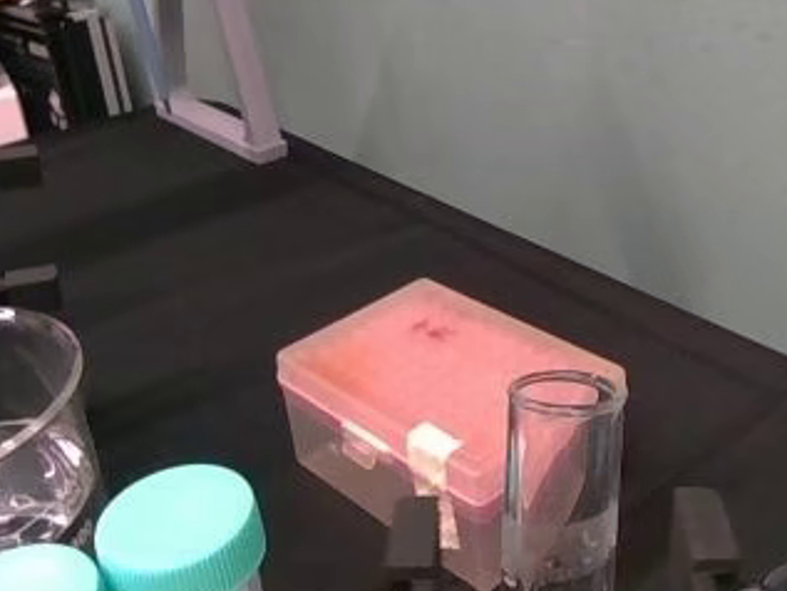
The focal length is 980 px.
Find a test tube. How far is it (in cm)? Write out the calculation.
Pixel: (567, 413)
Endpoints: (503, 549), (615, 555)
Size in pixels = √((615 - 503)² + (555 - 549)²) = 112 px
Physical size ≈ 1.8 cm
Distance from the camera = focal length × physical size / size in pixels = 980 × 1.8 / 112 = 15.8 cm
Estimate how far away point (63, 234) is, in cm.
63.4
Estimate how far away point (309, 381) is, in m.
0.38
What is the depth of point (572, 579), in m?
0.15
